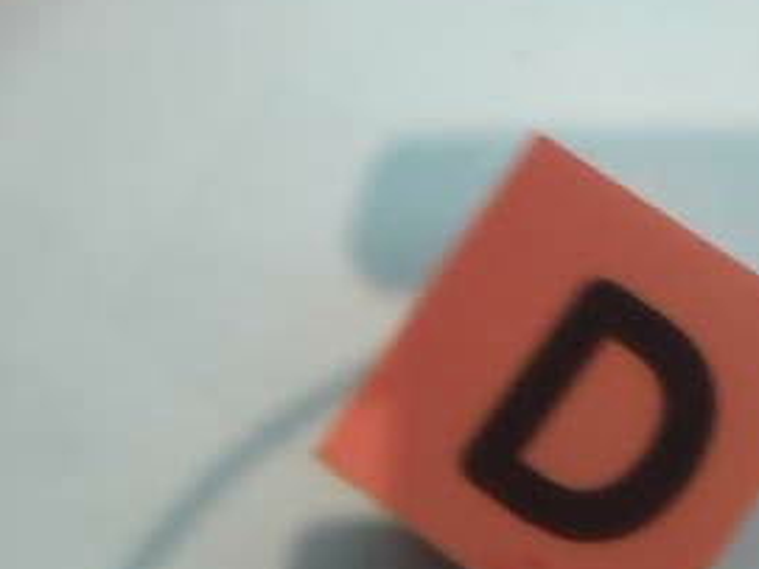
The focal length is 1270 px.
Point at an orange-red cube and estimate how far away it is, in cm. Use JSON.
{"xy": [592, 399], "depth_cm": 16.1}
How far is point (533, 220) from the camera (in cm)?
16.4
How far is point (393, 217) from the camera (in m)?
0.22
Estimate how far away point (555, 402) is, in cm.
16.1
